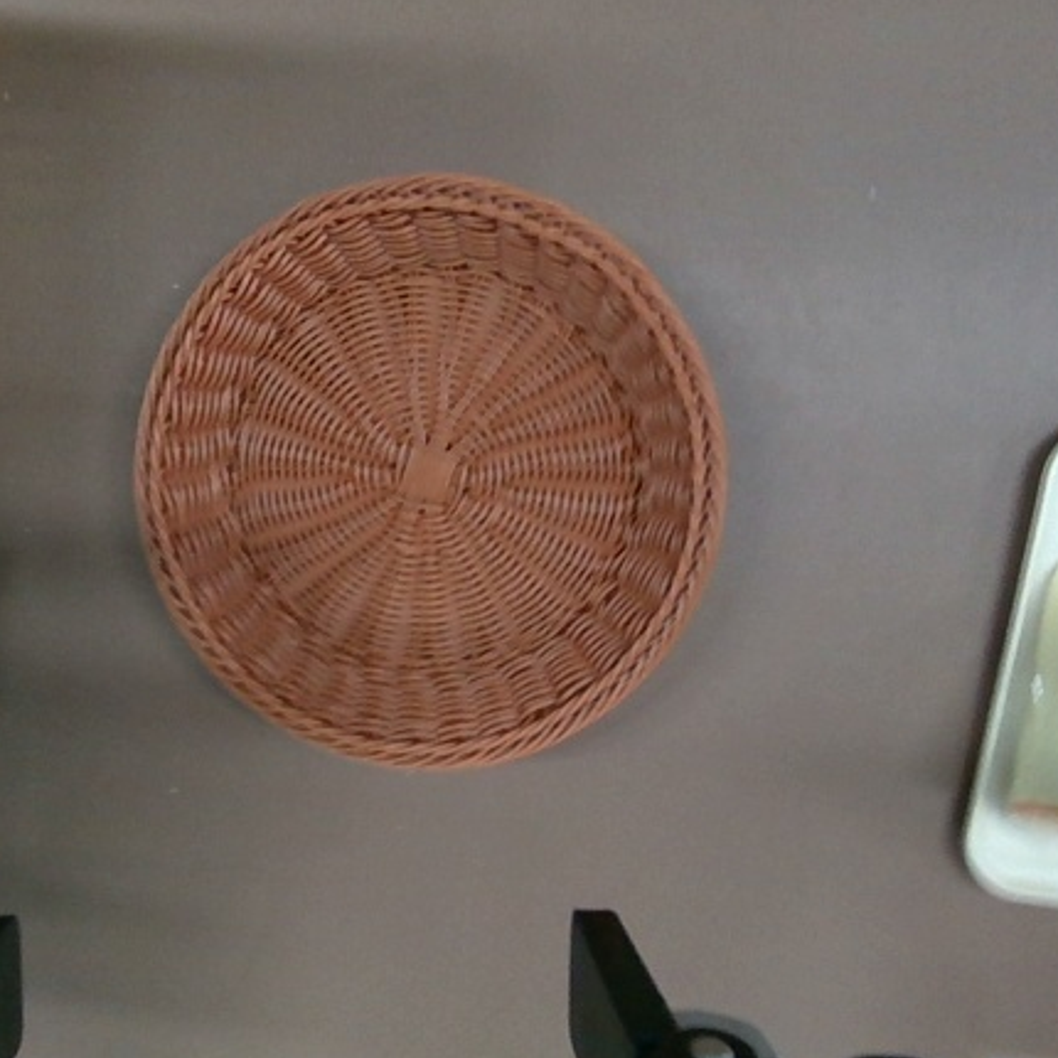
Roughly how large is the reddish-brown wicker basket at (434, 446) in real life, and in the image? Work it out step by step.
Physical span: about 29.2 cm
Edges: (430, 178), (430, 766)
Span in the image = 766 - 178 = 588 px
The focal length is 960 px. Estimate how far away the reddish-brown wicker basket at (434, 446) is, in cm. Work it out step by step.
Depth = focal length * physical span / span in the image = 960 * 29.2 / 588 = 47.7 cm
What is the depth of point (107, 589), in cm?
54.7
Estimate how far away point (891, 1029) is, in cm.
54.9
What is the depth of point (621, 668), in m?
0.479
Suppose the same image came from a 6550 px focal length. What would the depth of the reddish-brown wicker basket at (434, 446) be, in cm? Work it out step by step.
Depth = focal length * physical span / span in the image = 6550 * 29.2 / 588 = 325.3 cm
